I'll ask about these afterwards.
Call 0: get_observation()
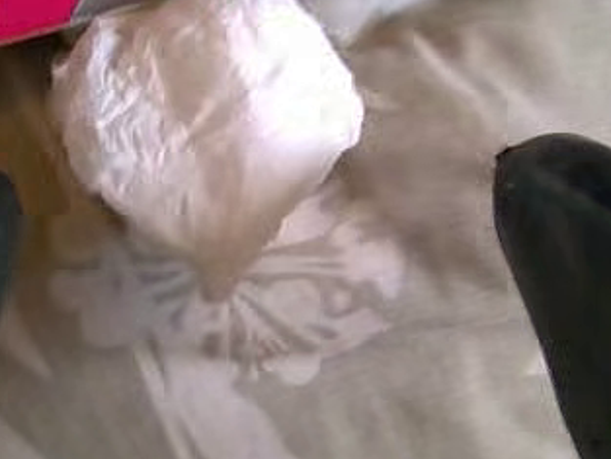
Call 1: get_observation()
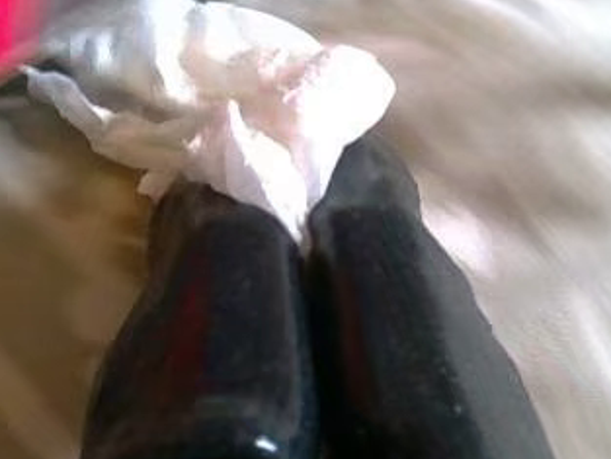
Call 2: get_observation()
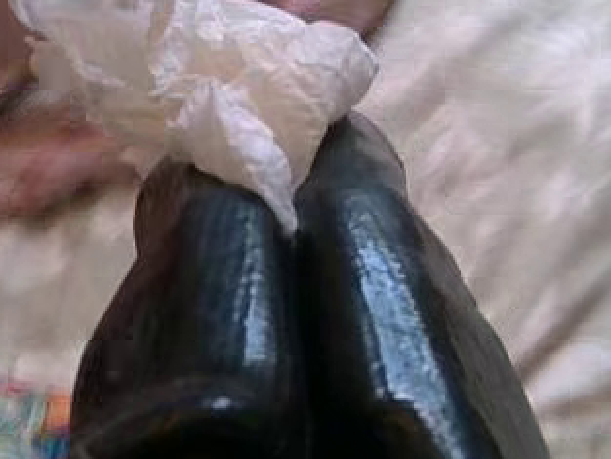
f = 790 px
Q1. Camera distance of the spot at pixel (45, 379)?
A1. about 35.2 centimeters

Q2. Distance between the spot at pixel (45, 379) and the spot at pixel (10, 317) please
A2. about 4.1 centimeters

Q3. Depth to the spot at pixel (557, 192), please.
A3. about 41.9 centimeters

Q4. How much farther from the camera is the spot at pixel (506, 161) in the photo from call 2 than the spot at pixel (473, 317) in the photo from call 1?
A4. 36.4 centimeters

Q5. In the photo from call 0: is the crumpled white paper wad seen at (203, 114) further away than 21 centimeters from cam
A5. no

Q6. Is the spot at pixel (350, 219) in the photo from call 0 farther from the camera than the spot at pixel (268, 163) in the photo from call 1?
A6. yes

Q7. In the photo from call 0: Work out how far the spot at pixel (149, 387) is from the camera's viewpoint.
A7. about 13.8 centimeters

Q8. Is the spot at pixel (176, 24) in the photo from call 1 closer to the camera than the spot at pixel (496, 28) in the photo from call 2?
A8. yes

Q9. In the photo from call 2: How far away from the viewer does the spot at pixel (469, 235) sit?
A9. about 40.3 centimeters

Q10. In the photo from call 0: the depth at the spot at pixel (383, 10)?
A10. about 12.6 centimeters

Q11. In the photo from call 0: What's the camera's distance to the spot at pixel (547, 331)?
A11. about 9.2 centimeters

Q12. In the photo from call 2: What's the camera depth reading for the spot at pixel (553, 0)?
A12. about 49.0 centimeters

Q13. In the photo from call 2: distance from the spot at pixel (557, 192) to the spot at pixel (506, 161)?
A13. about 3.1 centimeters

